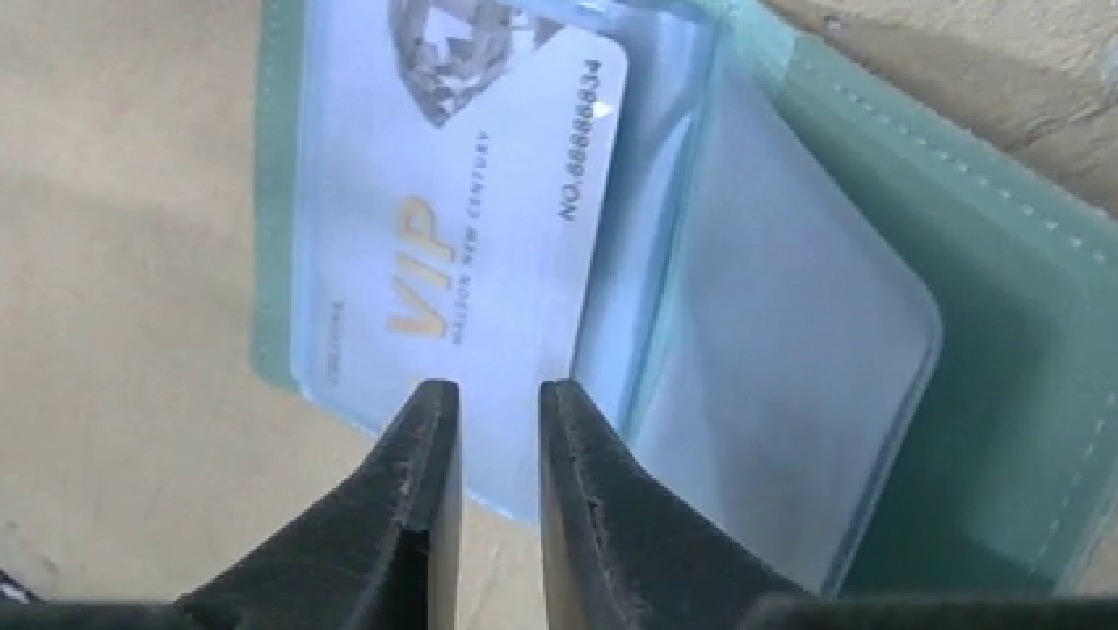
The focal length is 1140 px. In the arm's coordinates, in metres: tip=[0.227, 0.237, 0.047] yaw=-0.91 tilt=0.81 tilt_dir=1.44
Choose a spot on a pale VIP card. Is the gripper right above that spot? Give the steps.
Pale VIP card: at (468, 87)
Going straight down, the gripper lands at: (616, 329)
Offset right in the image ≈ -0.024 m
Offset up in the image ≈ 0.034 m
Image right, in the arm's axes = (cos(yaw), sin(yaw)) = (cos(-0.91), sin(-0.91)) = (0.614, -0.790)
Image up, in the arm's axes = (-sin(yaw), cos(yaw)) = (0.790, 0.614)
Move = offset right × image right + offset up × image up = -0.024 × (0.614, -0.790) + 0.034 × (0.790, 0.614) = (0.012, 0.040) m
Target = tip + move = (0.227, 0.237) + (0.012, 0.040) = (0.239, 0.277) m
Distance to move = √(0.012² + 0.040²) = 0.042 m
Lined up (within 0.02 m)? 0.042 ≥ 0.02, so no
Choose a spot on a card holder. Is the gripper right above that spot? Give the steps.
Card holder: at (1064, 305)
Going straight down, the gripper lands at: (616, 329)
Offset right in the image ≈ 0.060 m
Offset up in the image ≈ 0.015 m
Image right, in the arm's axes = (cos(yaw), sin(yaw)) = (cos(-0.91), sin(-0.91)) = (0.614, -0.790)
Image up, in the arm's axes = (-sin(yaw), cos(yaw)) = (0.790, 0.614)
Move = offset right × image right + offset up × image up = 0.060 × (0.614, -0.790) + 0.015 × (0.790, 0.614) = (0.049, -0.038) m
Target = tip + move = (0.227, 0.237) + (0.049, -0.038) = (0.276, 0.199) m
Distance to move = √(0.049² + (-0.038)²) = 0.062 m
Lined up (within 0.02 m)? 0.062 ≥ 0.02, so no
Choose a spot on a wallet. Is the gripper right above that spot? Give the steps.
Wallet: at (885, 337)
Going straight down, the gripper lands at: (616, 329)
Offset right in the image ≈ 0.044 m
Offset up in the image ≈ 0.014 m
Image right, in the arm's axes = (cos(yaw), sin(yaw)) = (cos(-0.91), sin(-0.91)) = (0.614, -0.790)
Image up, in the arm's axes = (-sin(yaw), cos(yaw)) = (0.790, 0.614)
Move = offset right × image right + offset up × image up = 0.044 × (0.614, -0.790) + 0.014 × (0.790, 0.614) = (0.038, -0.026) m
Target = tip + move = (0.227, 0.237) + (0.038, -0.026) = (0.265, 0.211) m
Distance to move = √(0.038² + (-0.026)²) = 0.046 m
Lined up (within 0.02 m)? 0.046 ≥ 0.02, so no
